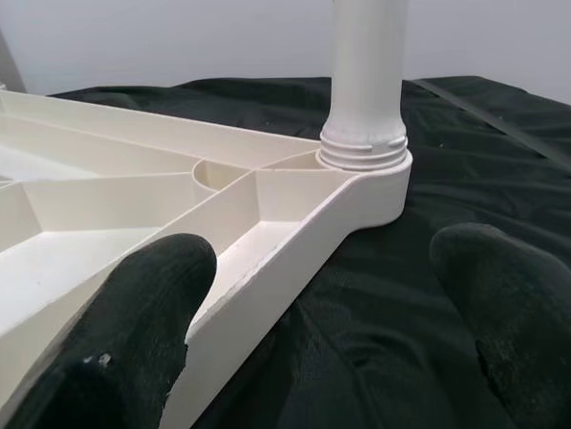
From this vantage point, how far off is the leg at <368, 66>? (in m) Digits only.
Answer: 0.186
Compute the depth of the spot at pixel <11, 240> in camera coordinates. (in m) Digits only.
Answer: 0.212
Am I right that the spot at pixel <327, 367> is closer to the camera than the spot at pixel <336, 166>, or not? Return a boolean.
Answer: True
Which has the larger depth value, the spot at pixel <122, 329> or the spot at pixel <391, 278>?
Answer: spot at pixel <391, 278>
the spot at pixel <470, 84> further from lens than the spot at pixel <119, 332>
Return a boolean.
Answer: True
